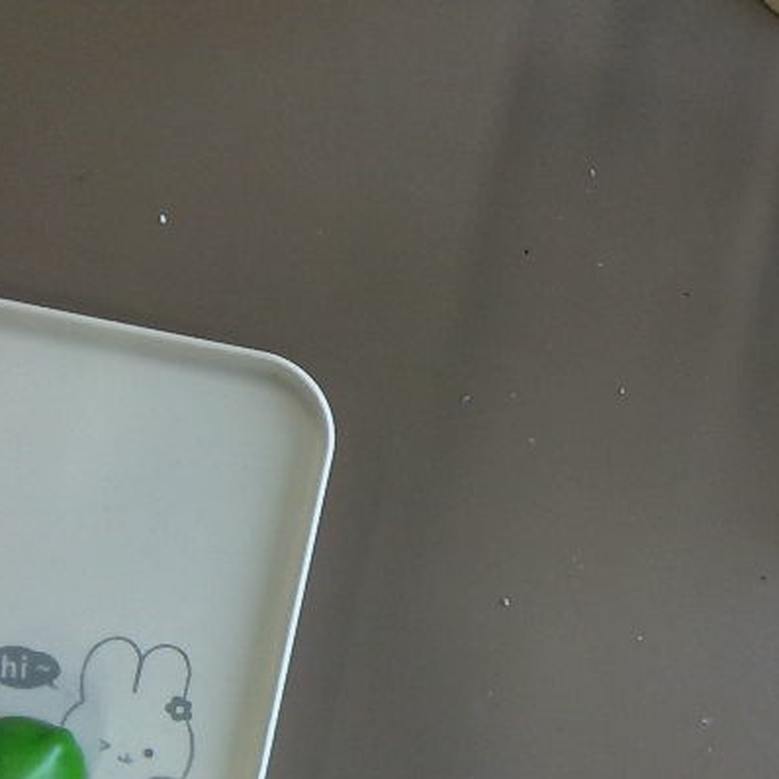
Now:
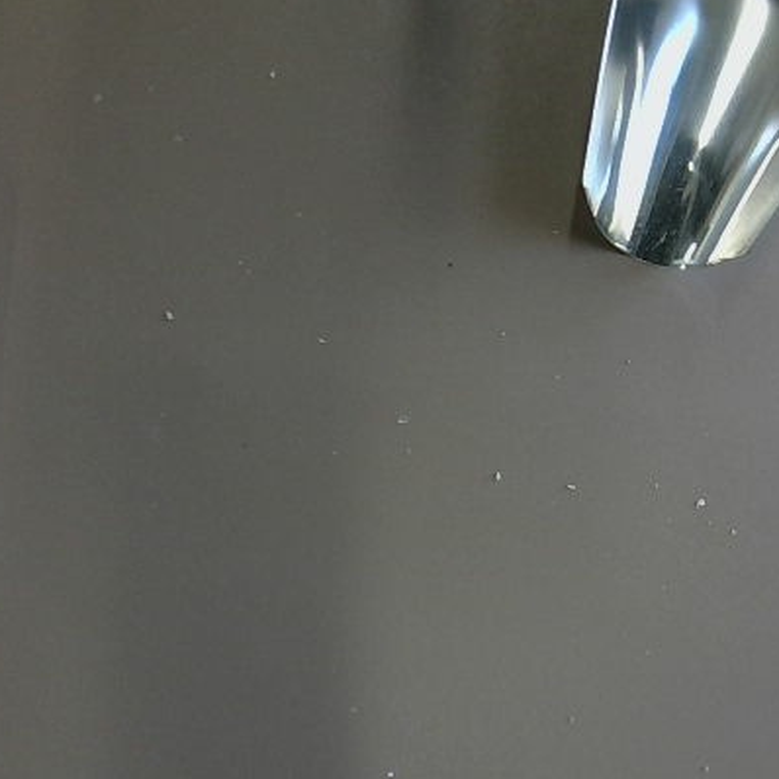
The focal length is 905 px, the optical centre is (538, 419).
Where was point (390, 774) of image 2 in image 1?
out of view
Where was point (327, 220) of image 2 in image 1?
[656, 526]
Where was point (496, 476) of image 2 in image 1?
out of view
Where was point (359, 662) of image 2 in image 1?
out of view
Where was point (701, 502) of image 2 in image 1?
out of view
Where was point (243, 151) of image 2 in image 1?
[588, 457]
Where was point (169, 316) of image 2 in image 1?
[504, 601]
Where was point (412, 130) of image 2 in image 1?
[741, 451]
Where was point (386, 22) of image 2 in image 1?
[727, 351]
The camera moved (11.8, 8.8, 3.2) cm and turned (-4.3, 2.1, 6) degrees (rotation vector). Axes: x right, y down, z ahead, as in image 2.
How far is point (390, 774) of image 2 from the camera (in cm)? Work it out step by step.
Match in image 1: out of view, so can't triangulate
Depth ≈ 35.2 cm
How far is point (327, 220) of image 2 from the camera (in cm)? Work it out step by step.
Match in image 1: (656, 526)
Lens distortion: small
With the camera's turn undone = (656, 526) rotated by (4.3, -2.1, -6) degrees = (629, 446)
Parallax in x = 629 - 327 = 302 px
Pixels from centre = 629 - 538 = 91 px
Depth = (focal length × move right - pixels from centre × move ahead) / parallax = (905 × 11.8 - 91 × 3.2) / 302 = (10679 - 291.2) / 302 = 10387.8 / 302 = 34.4 cm
